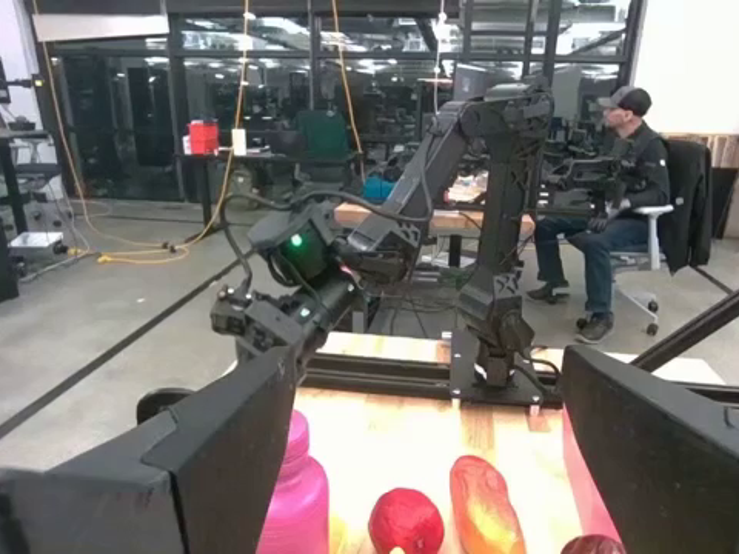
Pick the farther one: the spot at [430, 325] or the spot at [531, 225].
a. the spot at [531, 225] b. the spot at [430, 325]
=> b
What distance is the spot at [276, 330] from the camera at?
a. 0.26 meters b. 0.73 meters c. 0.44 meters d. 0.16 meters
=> c
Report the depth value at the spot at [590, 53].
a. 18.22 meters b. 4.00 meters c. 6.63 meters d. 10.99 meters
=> b
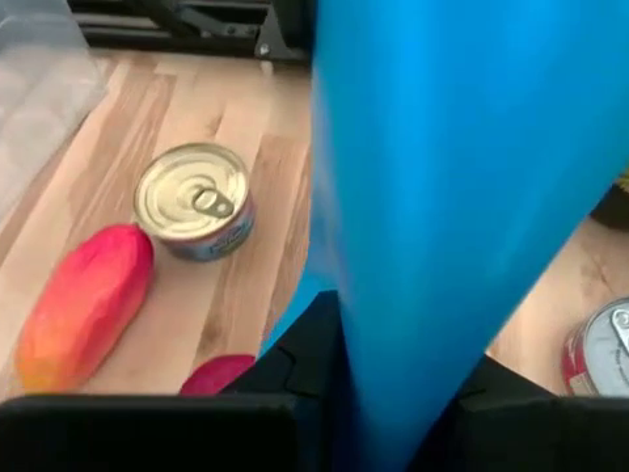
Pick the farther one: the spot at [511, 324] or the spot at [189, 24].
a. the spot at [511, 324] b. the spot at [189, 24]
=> b
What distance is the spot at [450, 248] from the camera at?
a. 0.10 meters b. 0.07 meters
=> b
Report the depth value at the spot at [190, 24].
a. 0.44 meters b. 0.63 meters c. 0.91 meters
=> a
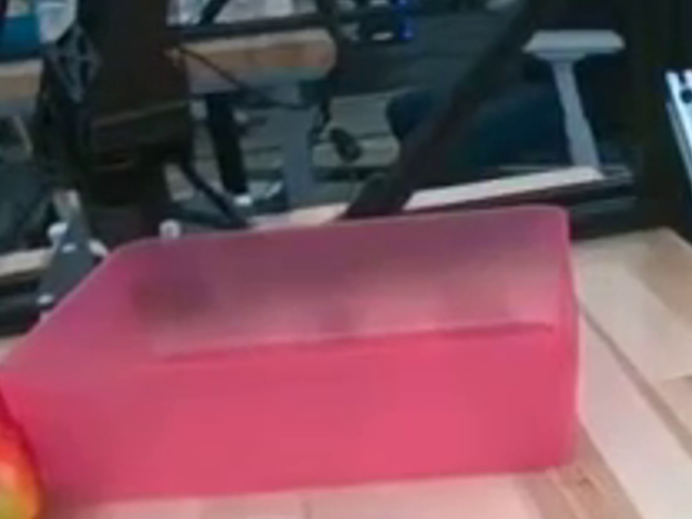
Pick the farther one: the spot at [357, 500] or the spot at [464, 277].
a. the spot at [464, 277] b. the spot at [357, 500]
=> a
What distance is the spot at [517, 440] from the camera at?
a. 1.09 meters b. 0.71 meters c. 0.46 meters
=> c
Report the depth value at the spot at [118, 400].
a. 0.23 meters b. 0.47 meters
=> b
